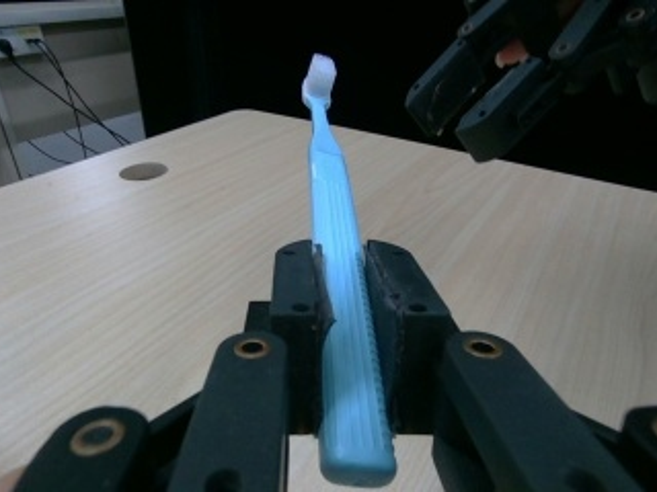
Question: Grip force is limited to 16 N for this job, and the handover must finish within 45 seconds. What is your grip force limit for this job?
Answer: 16 N.

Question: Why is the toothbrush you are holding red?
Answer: The toothbrush isn't red; it is light blue with pale bristles.

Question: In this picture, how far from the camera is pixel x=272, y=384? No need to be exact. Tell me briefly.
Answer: Around 6 centimeters.

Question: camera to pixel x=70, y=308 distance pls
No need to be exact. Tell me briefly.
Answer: I'd estimate 27 centimeters.

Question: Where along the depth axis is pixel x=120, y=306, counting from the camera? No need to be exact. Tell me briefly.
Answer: That's 28 centimeters.

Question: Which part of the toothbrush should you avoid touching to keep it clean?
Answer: The bristles.

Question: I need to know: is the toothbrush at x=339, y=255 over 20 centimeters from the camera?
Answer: no

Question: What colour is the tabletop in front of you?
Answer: The tabletop is a light beige wood colour.

